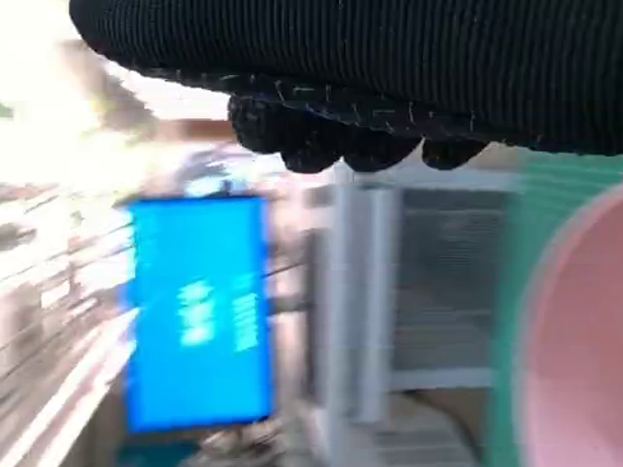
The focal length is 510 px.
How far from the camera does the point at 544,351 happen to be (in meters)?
0.201

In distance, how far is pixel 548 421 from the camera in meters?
0.203

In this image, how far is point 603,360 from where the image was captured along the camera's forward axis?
0.646 feet

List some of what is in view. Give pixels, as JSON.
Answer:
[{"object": "glove", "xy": [415, 45]}]

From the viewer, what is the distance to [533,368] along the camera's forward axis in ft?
0.668

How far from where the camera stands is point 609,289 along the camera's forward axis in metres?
0.191
